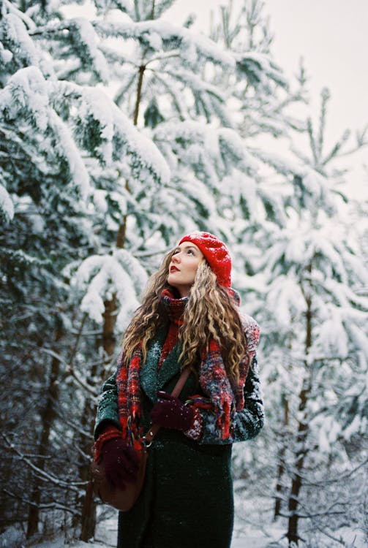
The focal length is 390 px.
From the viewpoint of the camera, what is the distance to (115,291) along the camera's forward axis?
14.6 feet

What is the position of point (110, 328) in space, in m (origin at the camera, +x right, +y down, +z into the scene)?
(-0.97, 0.73, 5.23)

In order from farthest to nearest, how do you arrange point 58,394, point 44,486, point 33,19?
point 58,394 → point 44,486 → point 33,19

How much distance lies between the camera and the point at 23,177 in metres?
5.18

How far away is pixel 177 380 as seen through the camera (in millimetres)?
1903

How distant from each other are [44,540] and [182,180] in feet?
15.6

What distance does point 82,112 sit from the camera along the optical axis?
3.11 metres

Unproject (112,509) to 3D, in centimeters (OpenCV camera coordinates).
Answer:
(-89, 294, 490)

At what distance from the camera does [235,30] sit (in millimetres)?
7707

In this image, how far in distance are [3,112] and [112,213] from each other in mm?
2525

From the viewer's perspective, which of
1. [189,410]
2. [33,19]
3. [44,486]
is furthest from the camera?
[44,486]

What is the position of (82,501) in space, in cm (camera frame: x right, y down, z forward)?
(-118, 264, 454)

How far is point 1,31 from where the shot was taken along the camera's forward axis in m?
3.09

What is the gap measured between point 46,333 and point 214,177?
4.47 meters

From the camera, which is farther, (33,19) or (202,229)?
(202,229)

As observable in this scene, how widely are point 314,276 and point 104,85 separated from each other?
158 inches

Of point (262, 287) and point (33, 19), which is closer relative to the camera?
point (33, 19)

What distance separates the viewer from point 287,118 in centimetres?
744

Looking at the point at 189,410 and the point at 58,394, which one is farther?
the point at 58,394

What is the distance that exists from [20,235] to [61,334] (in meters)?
2.08

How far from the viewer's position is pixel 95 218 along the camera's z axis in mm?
5602

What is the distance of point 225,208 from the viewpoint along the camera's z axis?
799cm

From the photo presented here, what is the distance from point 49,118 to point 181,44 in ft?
6.08
